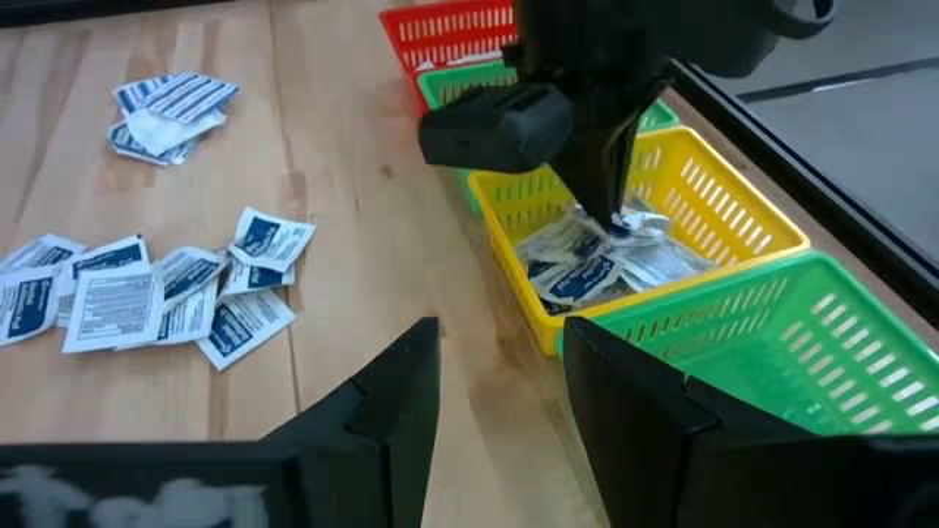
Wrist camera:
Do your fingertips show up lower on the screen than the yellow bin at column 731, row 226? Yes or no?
Yes
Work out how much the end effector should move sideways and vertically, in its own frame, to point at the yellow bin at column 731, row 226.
5.8 inches to the right, 0.9 inches down
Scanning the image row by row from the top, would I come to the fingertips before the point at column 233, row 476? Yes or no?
Yes
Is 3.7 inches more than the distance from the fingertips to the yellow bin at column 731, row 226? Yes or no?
No
